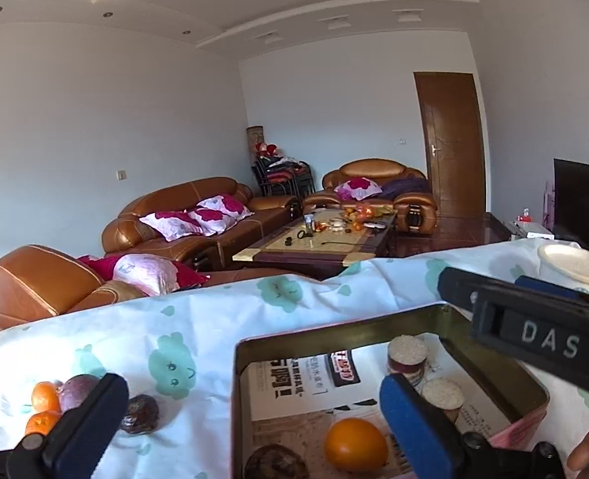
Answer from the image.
What is the distance between the camera and the dark passion fruit located at [277, 474]?
Options: 0.23 m | 0.13 m
=> 0.13 m
Between the dark passion fruit located at [277, 474] and the patterned tablecloth located at [183, 327], how far is it?
Options: 0.11 m | 0.25 m | 0.07 m | 0.17 m
=> 0.17 m
Give me the range from the camera to pixel [451, 118].
Options: 15.41 m | 1.77 m | 3.63 m | 7.48 m
=> 3.63 m
Pixel [63, 162] and pixel [478, 187]: which of them is farther from the lens?
Options: pixel [478, 187] | pixel [63, 162]
=> pixel [478, 187]
What depth would a depth sensor at the camera report for the patterned tablecloth located at [183, 327]?
Options: 0.25 m | 0.47 m | 0.14 m
=> 0.25 m
Does the camera see pixel [197, 317] from a shorter distance than pixel [299, 159]?
Options: No | Yes
=> Yes
How far is it from pixel [197, 317] over to pixel [63, 162]?
Options: 1.22 m | 0.59 m | 0.29 m | 2.52 m
=> 2.52 m
Is the distance from the camera to pixel [417, 103] greater than the distance to pixel [125, 468]?
Options: No | Yes
=> Yes
